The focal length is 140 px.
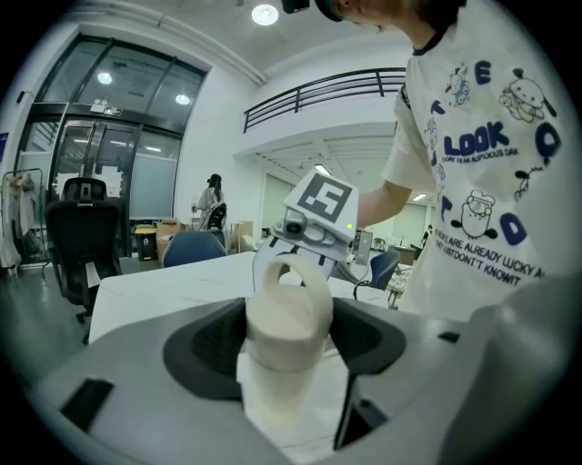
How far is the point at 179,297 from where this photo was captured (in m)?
0.286

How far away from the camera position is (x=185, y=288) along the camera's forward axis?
330 millimetres

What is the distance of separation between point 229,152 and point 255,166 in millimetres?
836

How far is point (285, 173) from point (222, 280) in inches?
185.09

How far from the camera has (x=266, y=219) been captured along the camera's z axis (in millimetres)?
4253

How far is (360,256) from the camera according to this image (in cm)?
365.1

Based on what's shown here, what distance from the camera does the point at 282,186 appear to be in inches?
181.75

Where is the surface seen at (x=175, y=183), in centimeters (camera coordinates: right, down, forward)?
(-222.5, -95.5, 216.6)

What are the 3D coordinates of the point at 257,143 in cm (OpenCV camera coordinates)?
(-62.6, -180.8, 244.6)

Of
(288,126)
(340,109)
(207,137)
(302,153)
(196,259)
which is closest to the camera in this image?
(196,259)

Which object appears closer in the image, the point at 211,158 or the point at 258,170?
the point at 211,158

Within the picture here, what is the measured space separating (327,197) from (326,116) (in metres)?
2.342

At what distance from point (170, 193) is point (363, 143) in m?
3.997

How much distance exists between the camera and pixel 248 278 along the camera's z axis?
0.463 metres

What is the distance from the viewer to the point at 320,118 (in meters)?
1.724

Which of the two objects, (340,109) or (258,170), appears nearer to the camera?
(340,109)

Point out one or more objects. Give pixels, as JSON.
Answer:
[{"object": "cream drink container", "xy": [288, 318]}]

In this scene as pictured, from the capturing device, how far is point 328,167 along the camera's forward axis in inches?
144.94
